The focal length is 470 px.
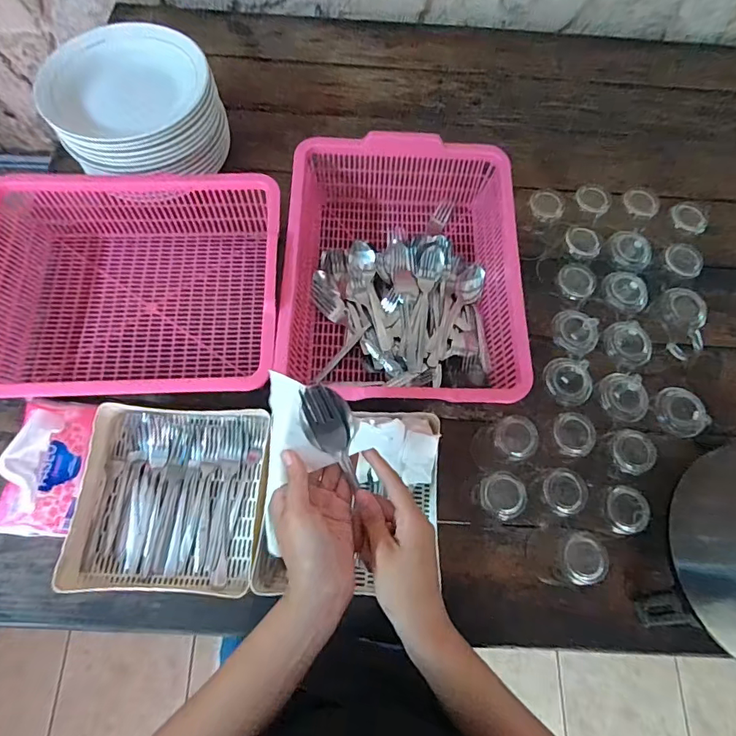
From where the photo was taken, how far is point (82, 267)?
71.4 centimetres

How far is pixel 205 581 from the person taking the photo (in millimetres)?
578

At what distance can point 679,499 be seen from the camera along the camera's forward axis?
1.675 feet

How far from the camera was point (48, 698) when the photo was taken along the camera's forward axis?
1.12 metres

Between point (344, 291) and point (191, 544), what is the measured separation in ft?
1.29

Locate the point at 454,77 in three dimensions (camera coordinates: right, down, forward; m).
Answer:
(0.164, -0.548, 0.857)

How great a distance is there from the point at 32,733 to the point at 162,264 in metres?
1.15

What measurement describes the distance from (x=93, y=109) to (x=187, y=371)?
40.8 cm

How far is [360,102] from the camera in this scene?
832mm

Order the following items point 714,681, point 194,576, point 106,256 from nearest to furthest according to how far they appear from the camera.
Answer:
point 194,576 → point 106,256 → point 714,681

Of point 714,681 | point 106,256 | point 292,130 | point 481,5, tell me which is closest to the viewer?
point 106,256

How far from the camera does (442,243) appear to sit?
0.67 metres

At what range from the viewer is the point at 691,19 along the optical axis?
87.2cm

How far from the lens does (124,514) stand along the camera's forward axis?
1.964 ft

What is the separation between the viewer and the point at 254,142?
795mm

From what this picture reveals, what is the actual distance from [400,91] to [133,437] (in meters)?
0.74

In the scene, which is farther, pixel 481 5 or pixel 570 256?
pixel 481 5

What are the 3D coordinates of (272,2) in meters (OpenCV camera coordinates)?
(-0.194, -0.746, 0.934)

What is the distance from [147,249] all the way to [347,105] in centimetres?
43.4

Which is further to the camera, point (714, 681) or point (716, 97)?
point (714, 681)

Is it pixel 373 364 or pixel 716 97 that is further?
pixel 716 97

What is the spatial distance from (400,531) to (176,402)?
1.406ft

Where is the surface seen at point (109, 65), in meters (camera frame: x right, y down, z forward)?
(-0.370, -0.435, 0.667)
